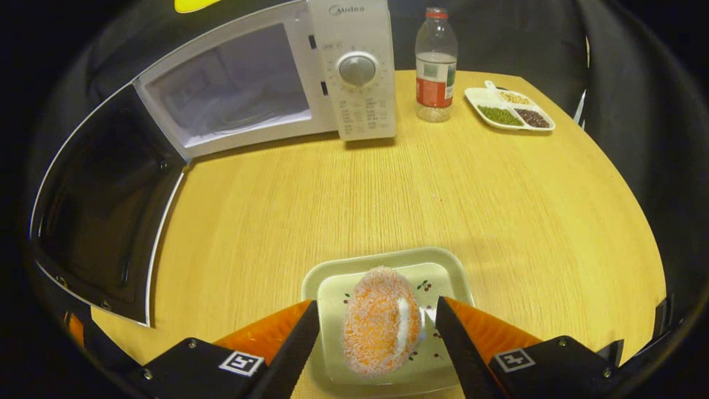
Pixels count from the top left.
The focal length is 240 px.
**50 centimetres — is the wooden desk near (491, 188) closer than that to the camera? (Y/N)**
Y.

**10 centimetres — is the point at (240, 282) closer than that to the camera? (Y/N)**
N.

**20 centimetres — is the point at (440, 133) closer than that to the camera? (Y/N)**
N.

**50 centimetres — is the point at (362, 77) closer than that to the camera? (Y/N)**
Y.

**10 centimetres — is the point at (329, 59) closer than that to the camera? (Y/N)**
N.

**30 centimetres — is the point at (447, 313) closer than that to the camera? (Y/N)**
Y.

